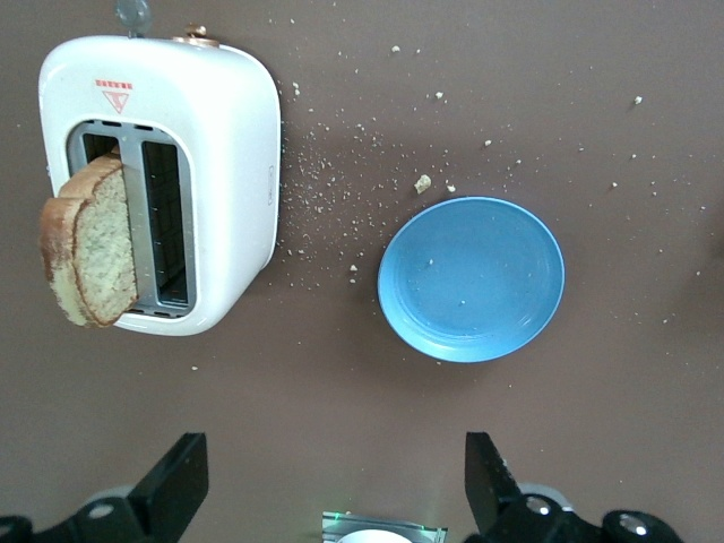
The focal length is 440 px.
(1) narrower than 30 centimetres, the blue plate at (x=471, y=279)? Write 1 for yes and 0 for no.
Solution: 1
